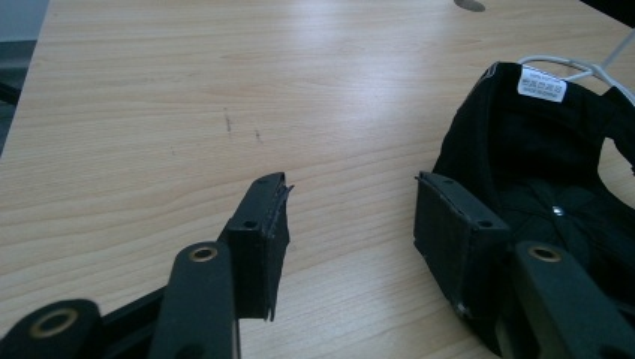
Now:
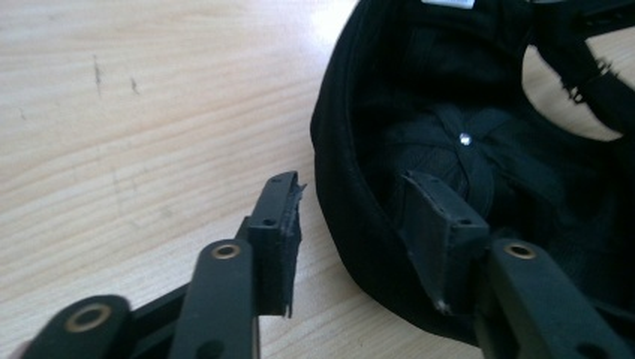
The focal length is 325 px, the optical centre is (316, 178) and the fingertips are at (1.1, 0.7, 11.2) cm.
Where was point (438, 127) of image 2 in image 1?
[533, 198]
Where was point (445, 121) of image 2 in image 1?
[539, 194]
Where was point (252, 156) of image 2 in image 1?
[360, 206]
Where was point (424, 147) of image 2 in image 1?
[523, 214]
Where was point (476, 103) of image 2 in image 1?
[563, 181]
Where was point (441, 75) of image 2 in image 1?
[526, 153]
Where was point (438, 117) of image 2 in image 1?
[532, 189]
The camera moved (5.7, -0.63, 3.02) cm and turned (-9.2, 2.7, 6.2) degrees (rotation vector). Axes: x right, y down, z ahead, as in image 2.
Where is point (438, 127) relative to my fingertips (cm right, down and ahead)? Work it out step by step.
Match in image 1: (533, 198)
Lens distortion: small
With the camera's turn undone = (533, 198) rotated by (9.2, -2.7, -6.2) degrees = (511, 124)
Parallax in x = 511 - 438 = 73 px
Pixels from centre = 511 - 316 = 195 px
Depth = (focal length · move right - pixels from centre · move ahead) / parallax = (325 · 5.7 - 195 · 3.02) / 73 = (1852.5 - 588.9) / 73 = 1263.6 / 73 = 17.3 cm
Right of the camera = (x - centre x) · depth / focal length = (438 - 316) · 17.3 / 325 = 6.5 cm
Down from the camera = (y - centre y) · depth / focal length = (127 - 178) · 17.3 / 325 = -2.7 cm
From the fingertips = (right, down, depth) - fingertips = (6.5, -2.7, 17.3) - (1.1, 0.7, 11.2) = (5.4, -3.4, 6.1) cm
If I closed now, would that point be between the fingertips? no
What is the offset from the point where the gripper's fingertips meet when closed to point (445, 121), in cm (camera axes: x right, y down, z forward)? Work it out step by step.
Match in image 1: (539, 194)
Lens distortion: small
With the camera's turn undone = (539, 194) rotated by (9.2, -2.7, -6.2) degrees = (517, 119)
Parallax in x = 517 - 445 = 72 px
Pixels from centre = 517 - 316 = 201 px
Depth = (focal length · move right - pixels from centre · move ahead) / parallax = (325 · 5.7 - 201 · 3.02) / 72 = (1852.5 - 607.02) / 72 = 1245.48 / 72 = 17.3 cm
Right of the camera = (x - centre x) · depth / focal length = (445 - 316) · 17.3 / 325 = 6.9 cm
Down from the camera = (y - centre y) · depth / focal length = (121 - 178) · 17.3 / 325 = -3.0 cm
From the fingertips = (right, down, depth) - fingertips = (6.9, -3.0, 17.3) - (1.1, 0.7, 11.2) = (5.8, -3.7, 6.1) cm
If I closed now, would that point be between the fingertips? no
